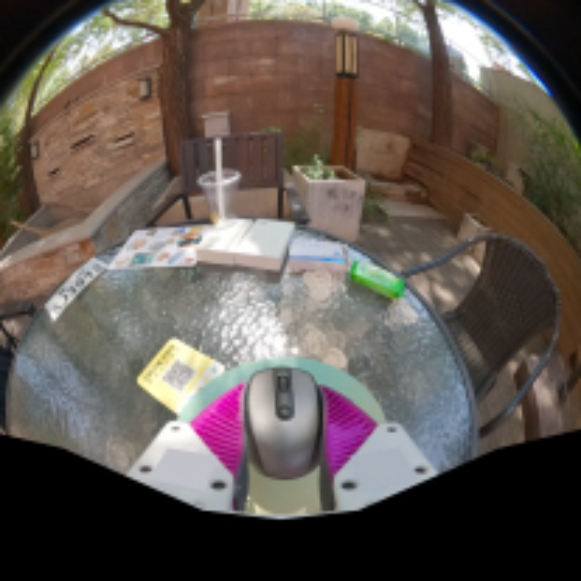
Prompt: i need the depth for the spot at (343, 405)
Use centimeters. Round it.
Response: 12 centimeters

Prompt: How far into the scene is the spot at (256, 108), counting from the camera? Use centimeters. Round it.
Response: 243 centimeters

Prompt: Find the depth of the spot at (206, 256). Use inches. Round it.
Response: 16 inches

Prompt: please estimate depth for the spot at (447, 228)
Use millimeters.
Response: 2306 millimeters

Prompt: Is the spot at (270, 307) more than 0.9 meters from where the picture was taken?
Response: No

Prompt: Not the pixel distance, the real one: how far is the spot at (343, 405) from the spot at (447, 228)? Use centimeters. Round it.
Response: 291 centimeters

